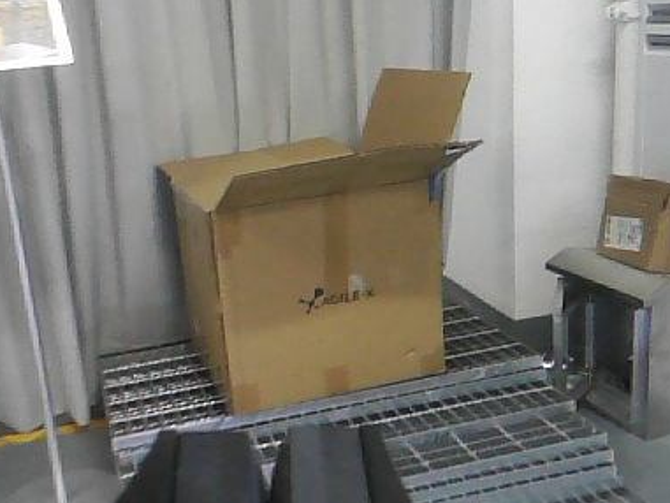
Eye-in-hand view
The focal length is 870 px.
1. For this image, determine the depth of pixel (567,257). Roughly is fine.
about 222 centimeters
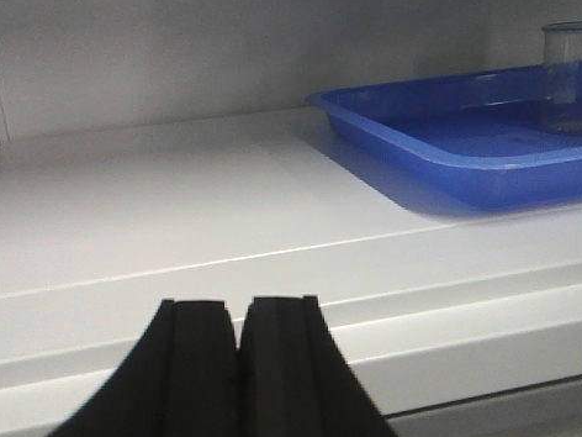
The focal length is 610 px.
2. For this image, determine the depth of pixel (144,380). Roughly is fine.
about 9 centimeters
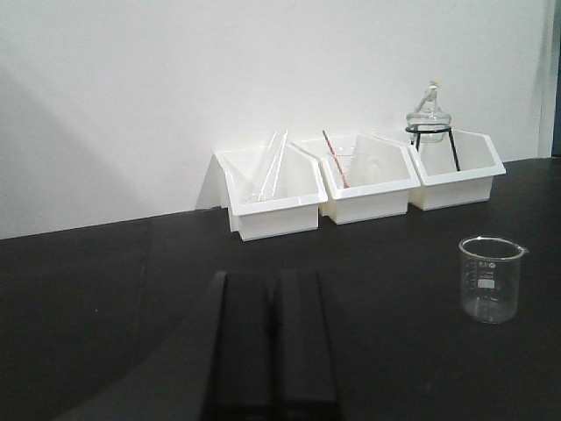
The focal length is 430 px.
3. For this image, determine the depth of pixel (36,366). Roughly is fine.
about 43 centimeters
